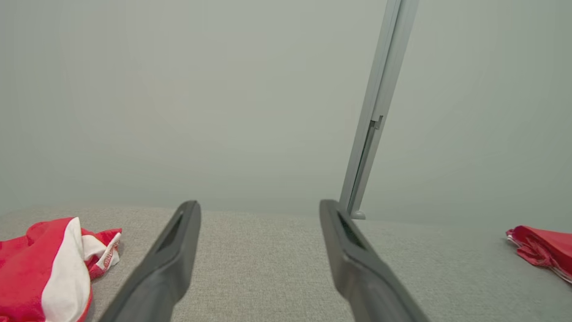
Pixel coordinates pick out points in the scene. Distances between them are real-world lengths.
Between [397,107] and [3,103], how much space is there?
0.890m

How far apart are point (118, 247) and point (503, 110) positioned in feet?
2.954

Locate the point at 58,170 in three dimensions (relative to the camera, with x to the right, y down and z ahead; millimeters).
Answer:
(-532, 22, 667)

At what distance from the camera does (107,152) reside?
67.1 centimetres

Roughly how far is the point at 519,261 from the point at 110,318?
0.546m

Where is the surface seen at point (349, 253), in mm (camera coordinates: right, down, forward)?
(17, 24, 80)

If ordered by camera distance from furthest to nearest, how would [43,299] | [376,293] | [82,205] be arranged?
1. [82,205]
2. [43,299]
3. [376,293]

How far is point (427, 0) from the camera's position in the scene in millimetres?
676

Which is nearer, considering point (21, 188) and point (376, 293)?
point (376, 293)

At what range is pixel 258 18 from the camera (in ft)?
2.057

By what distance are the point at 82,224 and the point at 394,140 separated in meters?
0.688

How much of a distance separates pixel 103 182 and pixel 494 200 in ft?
3.434

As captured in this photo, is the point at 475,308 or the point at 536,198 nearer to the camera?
the point at 475,308

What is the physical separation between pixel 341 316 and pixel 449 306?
0.411 feet

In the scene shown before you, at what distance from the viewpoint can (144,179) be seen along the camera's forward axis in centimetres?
70.6

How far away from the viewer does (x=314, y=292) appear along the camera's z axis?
309mm

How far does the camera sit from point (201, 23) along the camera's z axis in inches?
24.06

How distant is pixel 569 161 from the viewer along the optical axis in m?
0.863

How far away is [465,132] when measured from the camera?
799mm

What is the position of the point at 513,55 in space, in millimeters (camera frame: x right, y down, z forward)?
(543, -252, 742)

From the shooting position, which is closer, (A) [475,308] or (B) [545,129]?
(A) [475,308]

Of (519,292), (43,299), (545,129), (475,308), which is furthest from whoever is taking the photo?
(545,129)

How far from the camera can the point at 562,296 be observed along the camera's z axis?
36.9cm
